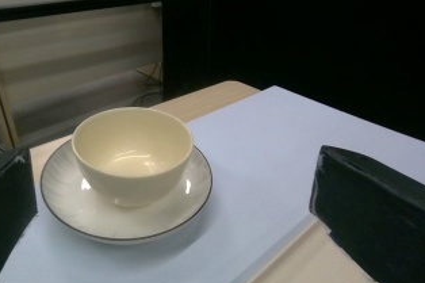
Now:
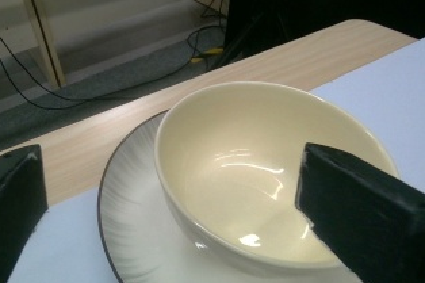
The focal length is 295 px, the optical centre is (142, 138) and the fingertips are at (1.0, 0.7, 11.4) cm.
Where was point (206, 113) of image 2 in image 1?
[107, 125]
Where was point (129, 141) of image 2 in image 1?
[63, 148]
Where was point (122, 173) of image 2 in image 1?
[57, 166]
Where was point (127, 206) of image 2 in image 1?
[60, 185]
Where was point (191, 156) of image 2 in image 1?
[99, 153]
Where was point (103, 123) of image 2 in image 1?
[48, 149]
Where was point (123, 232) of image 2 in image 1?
[58, 197]
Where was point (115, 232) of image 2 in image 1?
[53, 196]
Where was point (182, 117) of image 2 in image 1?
[91, 126]
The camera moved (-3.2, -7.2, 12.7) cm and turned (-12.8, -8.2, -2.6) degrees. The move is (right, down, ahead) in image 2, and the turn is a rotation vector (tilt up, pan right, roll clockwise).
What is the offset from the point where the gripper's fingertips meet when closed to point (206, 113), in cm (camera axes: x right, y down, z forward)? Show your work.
Match in image 1: (107, 125)
Lens distortion: small
Corrected for the turn = (107, 125) rotated by (12.8, 8.2, 2.6) degrees = (151, 57)
Shift in y = 57 - 113 = -56 px
Pixels from centre = 57 - 138 = -81 px
Depth = (focal length * move down - pixels from centre * move ahead) / shift = (295 * (-7.2) - (-81) * 12.7) / (-56) = (-2124 - (-1028.7)) / (-56) = -1095.3 / (-56) = 19.6 cm
Right of the camera = (x - centre x) * depth / focal length = (206 - 142) * 19.6 / 295 = 4.3 cm
Down from the camera = (y - centre y) * depth / focal length = (113 - 138) * 19.6 / 295 = -1.7 cm
Offset = (right, down, depth) - fingertips = (4.3, -1.7, 19.6) - (1.0, 0.7, 11.4) = (3.3, -2.4, 8.2) cm
Between the fingers? no
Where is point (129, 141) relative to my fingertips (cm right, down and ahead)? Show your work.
Match in image 1: (63, 148)
Lens distortion: small
Corrected for the turn = (63, 148) rotated by (12.8, 8.2, 2.6) degrees = (107, 79)
Shift in y = 79 - 141 = -62 px
Pixels from centre = 79 - 138 = -59 px
Depth = (focal length * move down - pixels from centre * move ahead) / shift = (295 * (-7.2) - (-59) * 12.7) / (-62) = (-2124 - (-749.3)) / (-62) = -1374.7 / (-62) = 22.2 cm
Right of the camera = (x - centre x) * depth / focal length = (129 - 142) * 22.2 / 295 = -1.0 cm
Down from the camera = (y - centre y) * depth / focal length = (141 - 138) * 22.2 / 295 = 0.2 cm
Offset = (right, down, depth) - fingertips = (-1.0, 0.2, 22.2) - (1.0, 0.7, 11.4) = (-2.0, -0.5, 10.8) cm
Between the fingers? no
